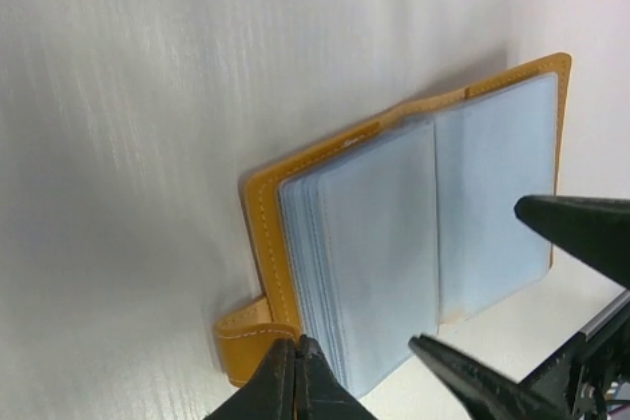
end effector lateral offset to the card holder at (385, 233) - 3 centimetres to the right
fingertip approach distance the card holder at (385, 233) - 5 centimetres
